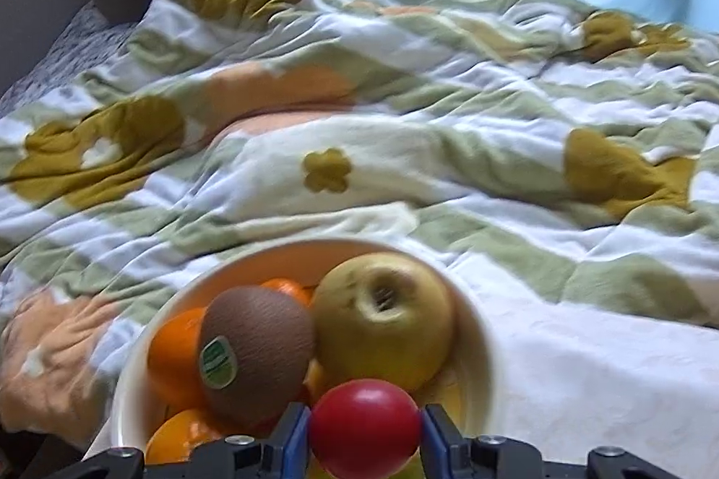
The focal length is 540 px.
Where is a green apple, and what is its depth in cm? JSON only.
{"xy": [384, 312], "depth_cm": 24.0}
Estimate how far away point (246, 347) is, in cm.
21.9
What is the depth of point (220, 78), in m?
0.795
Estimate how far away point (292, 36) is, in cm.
80.4
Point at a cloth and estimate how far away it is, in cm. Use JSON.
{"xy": [524, 126], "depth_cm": 64.8}
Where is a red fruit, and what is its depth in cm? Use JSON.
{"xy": [363, 426], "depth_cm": 13.0}
